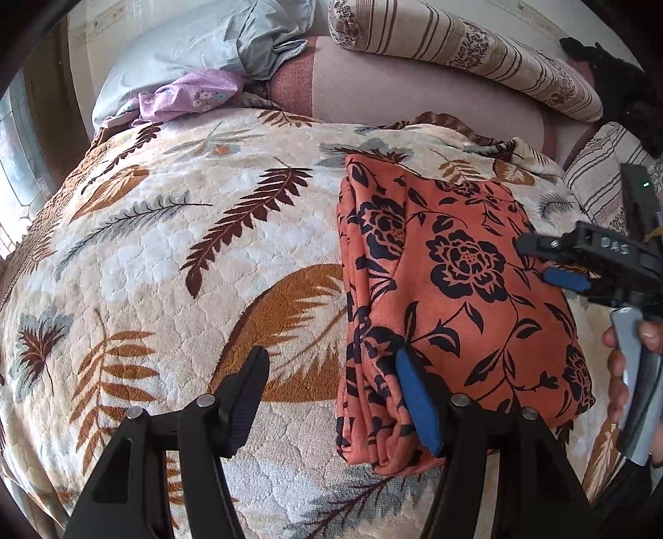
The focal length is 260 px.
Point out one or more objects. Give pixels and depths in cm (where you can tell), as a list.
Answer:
- leaf-patterned blanket [166, 270]: 20.2 cm
- dark cloth [622, 79]
- lilac garment [187, 93]: 32.1 cm
- striped bolster pillow [456, 46]
- pale blue pillow [199, 46]

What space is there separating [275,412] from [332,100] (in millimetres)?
542

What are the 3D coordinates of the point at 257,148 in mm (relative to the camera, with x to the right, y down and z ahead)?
(-115, -214, 345)

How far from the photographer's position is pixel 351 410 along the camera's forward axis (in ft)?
0.383

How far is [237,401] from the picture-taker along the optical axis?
0.074 m

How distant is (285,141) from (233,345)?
0.336 metres

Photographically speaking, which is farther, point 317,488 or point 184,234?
point 184,234

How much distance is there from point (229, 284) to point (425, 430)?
182 mm

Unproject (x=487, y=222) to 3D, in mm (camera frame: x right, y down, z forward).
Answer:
(139, -56, 190)

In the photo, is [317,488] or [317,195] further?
[317,195]

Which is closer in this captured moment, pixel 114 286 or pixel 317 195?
pixel 114 286

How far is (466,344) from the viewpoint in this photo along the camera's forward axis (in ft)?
0.422

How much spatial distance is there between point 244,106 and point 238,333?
48.3 centimetres

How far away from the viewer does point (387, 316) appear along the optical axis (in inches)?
5.24

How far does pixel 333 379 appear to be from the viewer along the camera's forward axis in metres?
0.161

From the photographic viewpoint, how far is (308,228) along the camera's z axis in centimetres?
24.5

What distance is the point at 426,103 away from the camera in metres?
0.413

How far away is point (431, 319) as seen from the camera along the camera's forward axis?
0.450 feet
